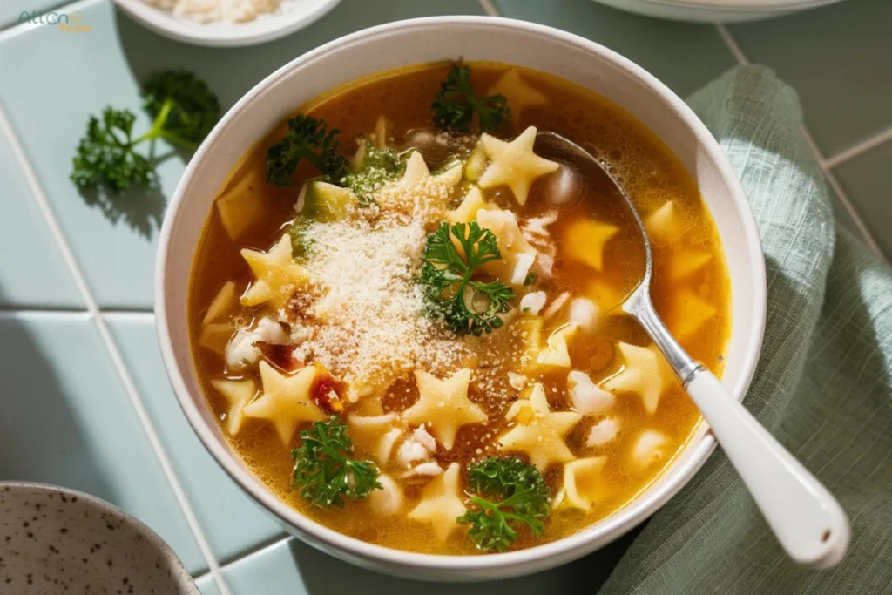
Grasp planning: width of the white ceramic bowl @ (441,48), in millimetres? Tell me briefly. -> The white ceramic bowl @ (441,48): about 169 millimeters.
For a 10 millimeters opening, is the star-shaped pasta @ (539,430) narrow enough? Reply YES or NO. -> NO
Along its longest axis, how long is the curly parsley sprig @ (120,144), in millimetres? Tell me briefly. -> 52 millimeters or so.
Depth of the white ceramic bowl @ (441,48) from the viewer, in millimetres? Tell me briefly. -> That's 388 millimeters.
